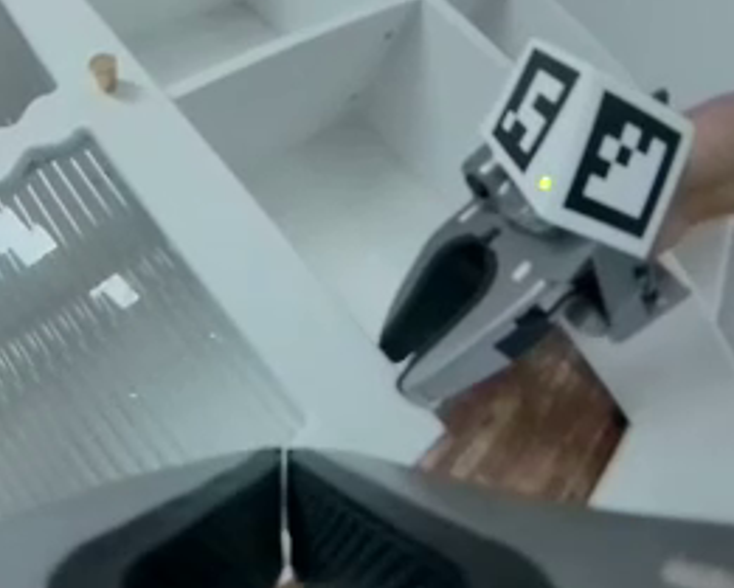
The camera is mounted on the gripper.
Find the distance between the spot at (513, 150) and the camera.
8.0 inches
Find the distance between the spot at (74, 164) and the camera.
9.6 inches
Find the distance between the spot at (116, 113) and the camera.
9.9 inches
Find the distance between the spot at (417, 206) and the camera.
27.5 inches
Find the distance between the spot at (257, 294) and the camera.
10.3 inches
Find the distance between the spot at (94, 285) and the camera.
9.3 inches
